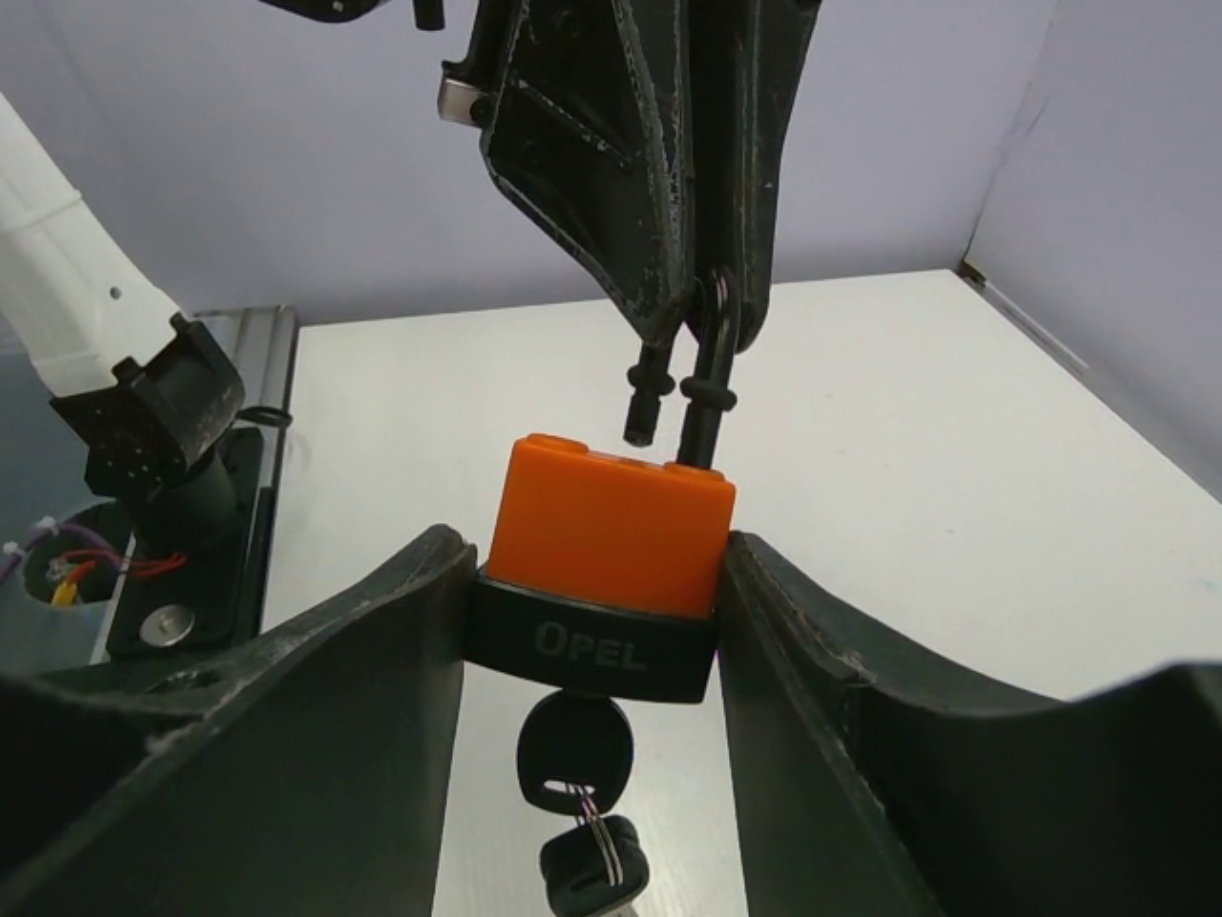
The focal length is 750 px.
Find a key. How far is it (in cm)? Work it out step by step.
Pixel: (575, 744)
Edge pixels: (518, 753), (632, 753)
Span in the image = 632 − 518 = 114 px
Real span ≈ 2.2 cm
Distance = focal length × real span ÷ span in the image = 750 × 2.2 ÷ 114 = 14.5 cm
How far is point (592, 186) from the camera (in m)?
0.166
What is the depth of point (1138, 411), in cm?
65.6
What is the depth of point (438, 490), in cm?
55.3
